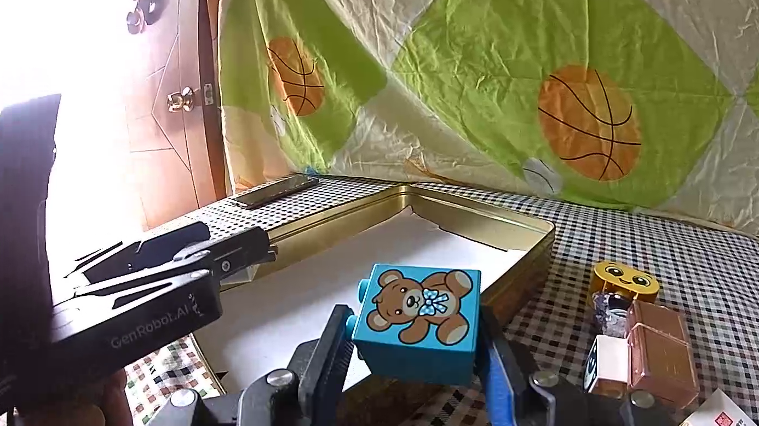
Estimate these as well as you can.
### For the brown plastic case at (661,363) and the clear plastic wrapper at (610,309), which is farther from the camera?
The clear plastic wrapper

